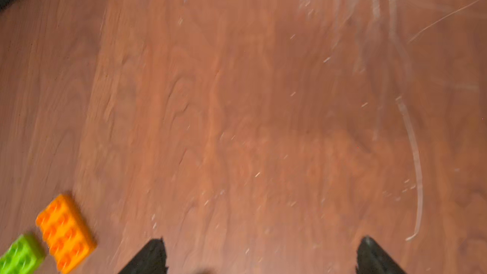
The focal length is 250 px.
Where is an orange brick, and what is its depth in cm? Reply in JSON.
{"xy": [65, 230], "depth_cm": 24.8}
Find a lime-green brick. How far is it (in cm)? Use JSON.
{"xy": [22, 259], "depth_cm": 25.1}
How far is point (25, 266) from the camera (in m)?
0.249
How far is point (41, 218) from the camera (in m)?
0.256
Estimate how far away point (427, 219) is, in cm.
21.1
